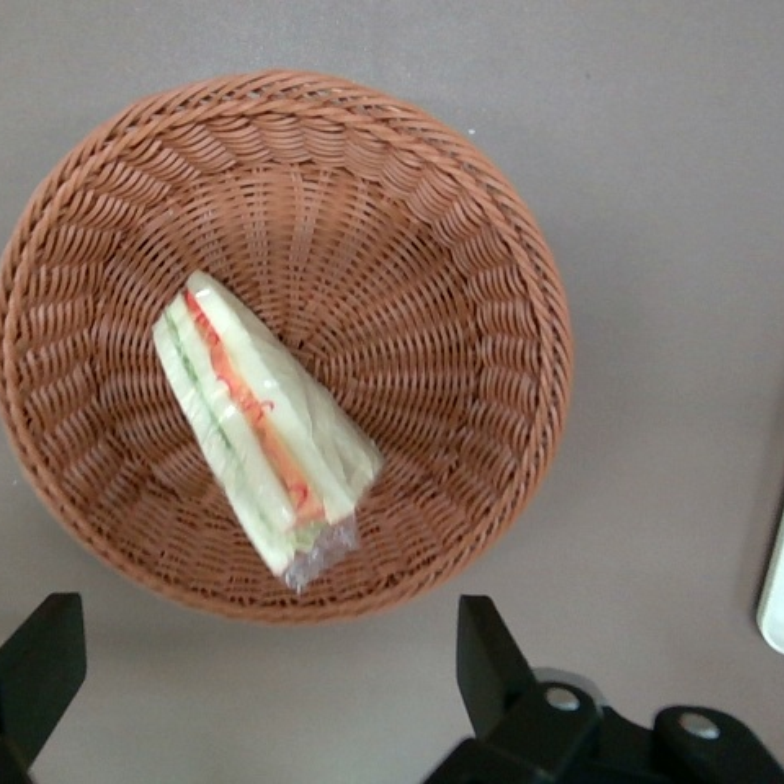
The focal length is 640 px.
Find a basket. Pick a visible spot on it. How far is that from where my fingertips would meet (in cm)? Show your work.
Where the fingertips would meet: pixel (275, 603), depth ≈ 16.3 cm
Basket: pixel (90, 213), depth ≈ 30.4 cm
Ahead = object depth - fingertip depth = 30.4 - 16.3 = 14.1 cm
Right of the fingertips ≈ -10.0 cm
Down from the fingertips ≈ -14.3 cm
Straight-line distance = sqrt(ahead^2 + right^2 + down^2) = sqrt(14.1^2 + (-10.0)^2 + (-14.3)^2) = 22.4 cm
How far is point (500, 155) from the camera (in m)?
0.329
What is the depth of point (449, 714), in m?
0.471
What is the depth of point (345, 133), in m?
0.284
